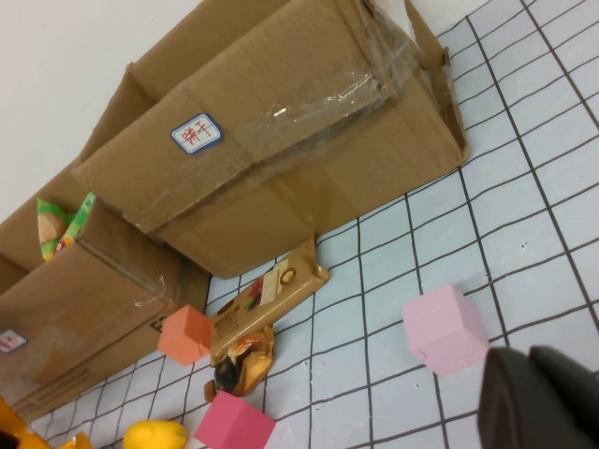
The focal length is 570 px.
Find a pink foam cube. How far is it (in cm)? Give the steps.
Pixel: (444, 328)
Opposite edges: (427, 293), (461, 369)
Span in the image = √((461 - 427)² + (369 - 293)²) = 83 px
Real span ≈ 5.0 cm
Depth = focal length · real span / span in the image = 570 · 5.0 / 83 = 34.3 cm
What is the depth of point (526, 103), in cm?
45.1
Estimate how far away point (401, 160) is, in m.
0.447
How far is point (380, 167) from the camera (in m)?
0.453
